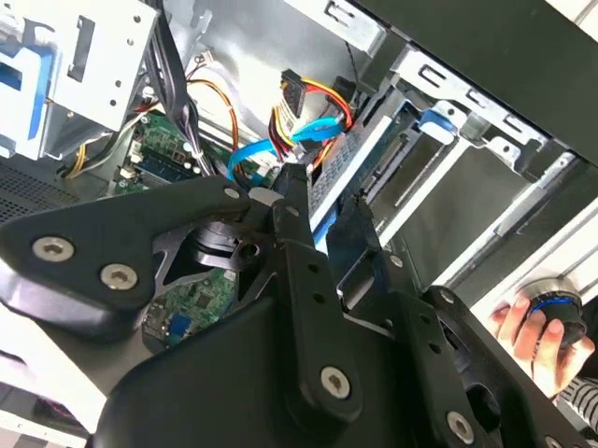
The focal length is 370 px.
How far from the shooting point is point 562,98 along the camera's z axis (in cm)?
15.4

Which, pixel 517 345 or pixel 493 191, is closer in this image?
pixel 493 191

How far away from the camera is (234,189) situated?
11.3cm

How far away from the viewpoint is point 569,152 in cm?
17.1

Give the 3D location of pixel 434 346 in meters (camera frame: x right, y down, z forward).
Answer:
(0.032, 0.029, 0.085)

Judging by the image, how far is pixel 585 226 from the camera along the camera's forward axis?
1.267 feet

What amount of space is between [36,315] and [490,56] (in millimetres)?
169

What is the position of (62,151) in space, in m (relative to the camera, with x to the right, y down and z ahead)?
(-0.130, -0.039, 0.203)

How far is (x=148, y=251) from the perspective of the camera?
75 millimetres

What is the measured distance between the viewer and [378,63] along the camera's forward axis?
15.4cm

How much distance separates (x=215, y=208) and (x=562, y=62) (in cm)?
15.0

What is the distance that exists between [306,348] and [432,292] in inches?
2.54

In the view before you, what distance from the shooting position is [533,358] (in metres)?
0.406

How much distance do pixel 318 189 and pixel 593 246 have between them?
1.147 feet

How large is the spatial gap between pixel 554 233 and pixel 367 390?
16.7cm

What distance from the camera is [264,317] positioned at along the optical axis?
0.256 ft

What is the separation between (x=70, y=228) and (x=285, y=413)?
53 mm

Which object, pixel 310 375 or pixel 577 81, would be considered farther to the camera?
pixel 577 81

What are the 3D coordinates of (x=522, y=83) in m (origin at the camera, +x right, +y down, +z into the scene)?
(0.093, -0.057, 0.152)

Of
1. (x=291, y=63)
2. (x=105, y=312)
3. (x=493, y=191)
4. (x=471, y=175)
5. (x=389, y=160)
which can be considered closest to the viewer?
(x=105, y=312)

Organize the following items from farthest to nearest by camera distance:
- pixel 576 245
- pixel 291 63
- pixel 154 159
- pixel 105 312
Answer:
pixel 576 245 → pixel 154 159 → pixel 291 63 → pixel 105 312

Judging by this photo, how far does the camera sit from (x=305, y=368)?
63mm

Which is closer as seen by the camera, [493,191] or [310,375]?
[310,375]
